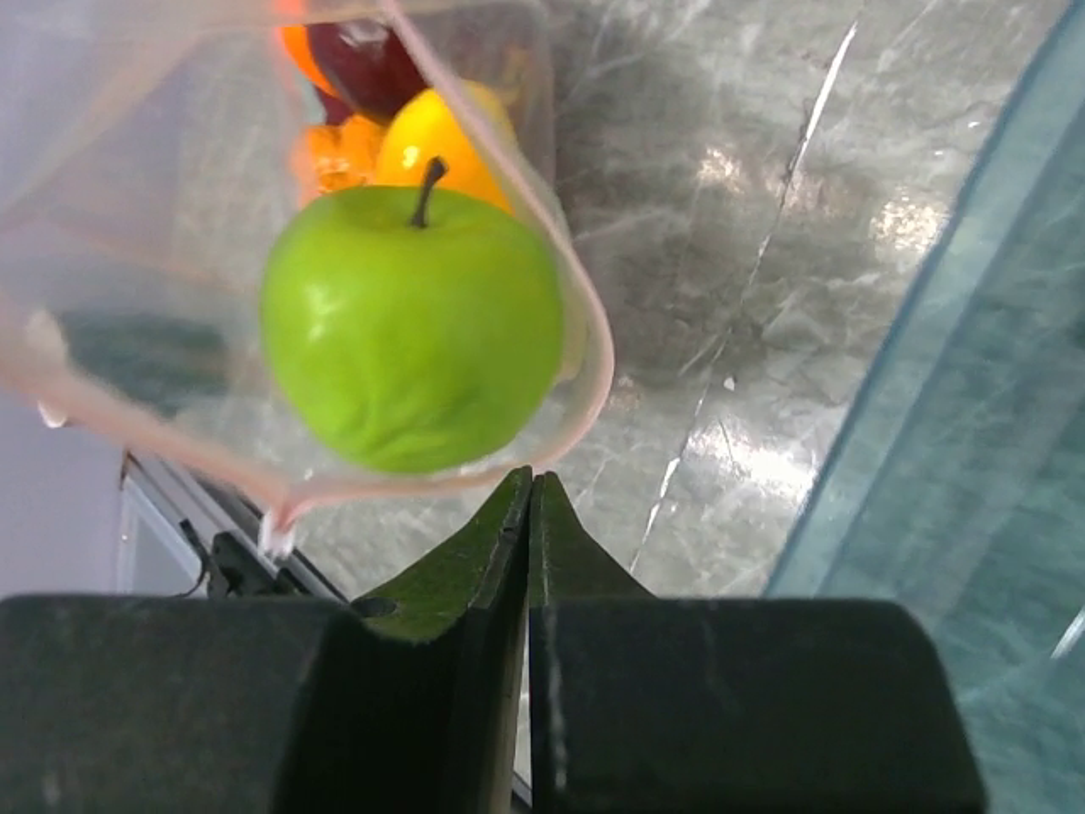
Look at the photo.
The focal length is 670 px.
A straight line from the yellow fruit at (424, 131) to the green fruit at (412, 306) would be 9.7cm long.
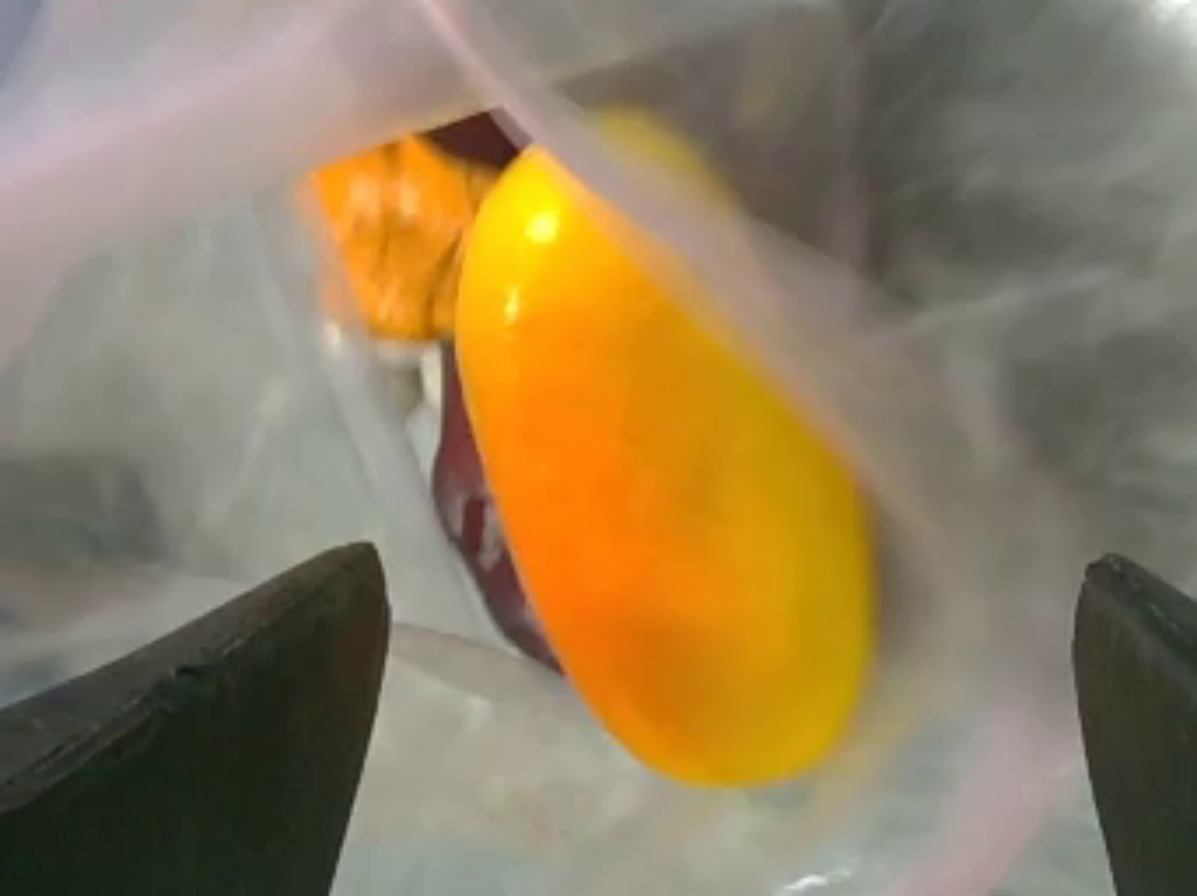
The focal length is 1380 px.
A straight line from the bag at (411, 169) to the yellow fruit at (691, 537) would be 11.7cm long.
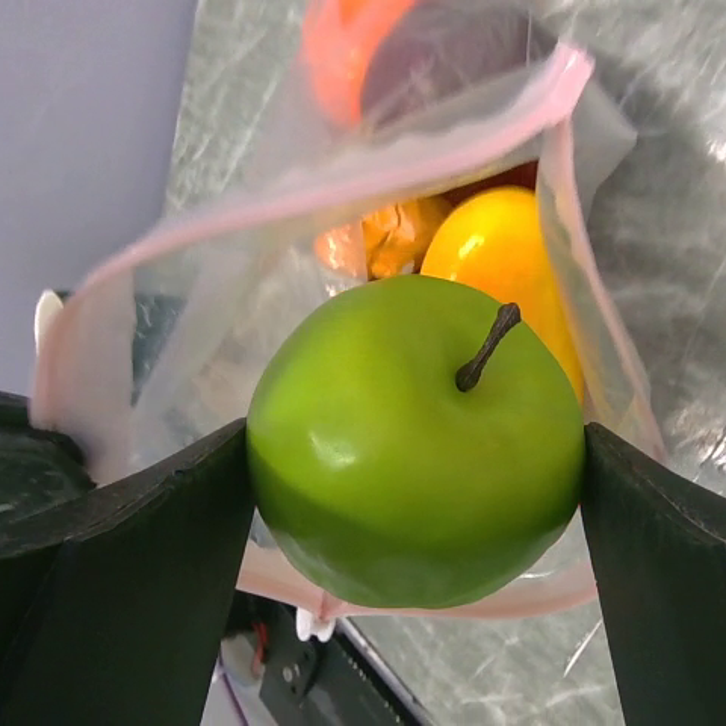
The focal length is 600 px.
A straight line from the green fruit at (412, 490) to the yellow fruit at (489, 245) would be 10.6cm long.
